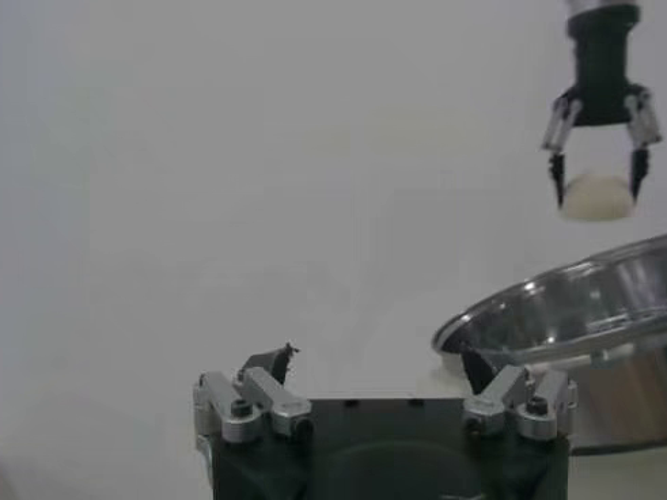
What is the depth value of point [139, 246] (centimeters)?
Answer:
It's about 67.9 cm away.
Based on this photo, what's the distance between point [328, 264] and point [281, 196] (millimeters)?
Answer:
It comes to 124 mm.
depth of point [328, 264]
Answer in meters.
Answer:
0.681 m or so.
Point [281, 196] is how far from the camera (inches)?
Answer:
About 26.8 in.
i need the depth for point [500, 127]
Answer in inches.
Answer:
I'd say 26.9 in.
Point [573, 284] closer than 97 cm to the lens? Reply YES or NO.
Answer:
YES.
